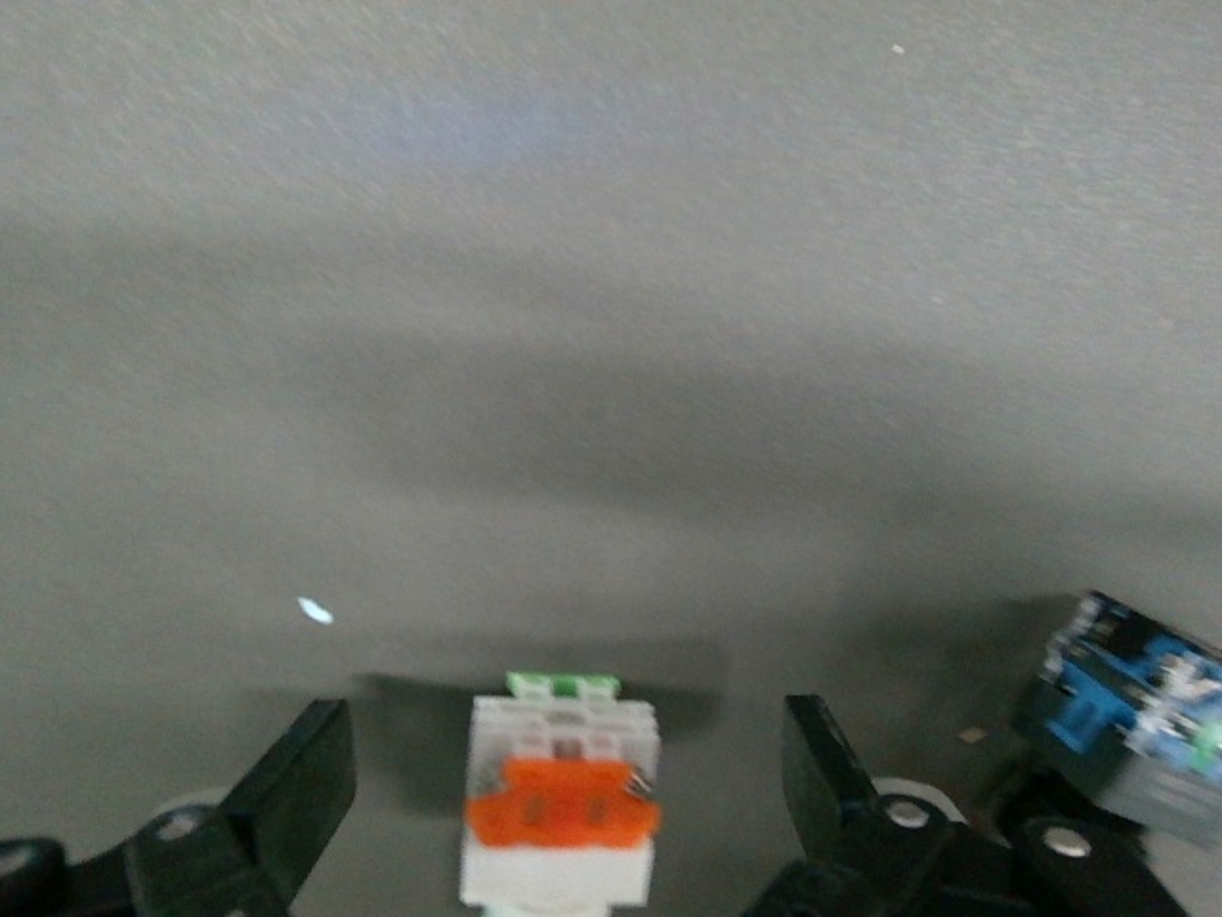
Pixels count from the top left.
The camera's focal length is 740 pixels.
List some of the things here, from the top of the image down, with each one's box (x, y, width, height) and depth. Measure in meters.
- blue black electronic component: [1014, 592, 208, 254]; 0.151 m
- white orange electrical connector: [460, 672, 201, 245]; 0.139 m

